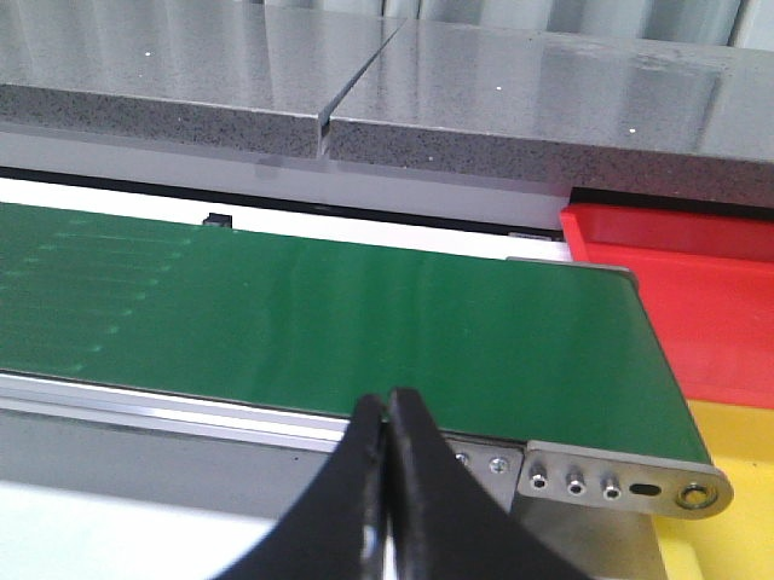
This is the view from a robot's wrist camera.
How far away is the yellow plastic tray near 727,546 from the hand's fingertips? Approximately 24.9 centimeters
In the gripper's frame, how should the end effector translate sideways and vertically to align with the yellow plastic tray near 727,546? Right 15.8 centimeters; down 14.8 centimeters
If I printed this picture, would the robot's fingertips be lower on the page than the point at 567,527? No
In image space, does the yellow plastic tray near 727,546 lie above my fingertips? No
